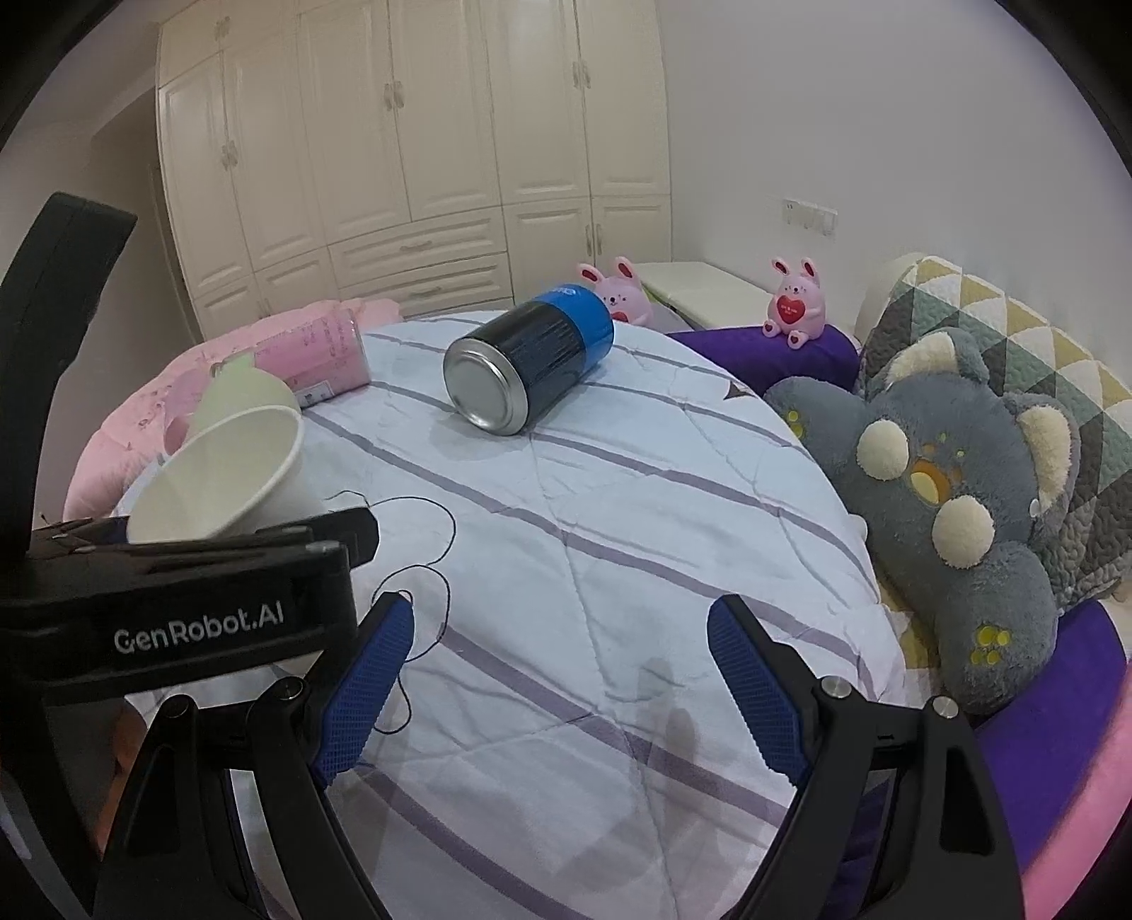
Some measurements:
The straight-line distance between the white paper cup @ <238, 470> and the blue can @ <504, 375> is 6 inches.
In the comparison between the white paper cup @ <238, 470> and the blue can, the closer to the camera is the white paper cup.
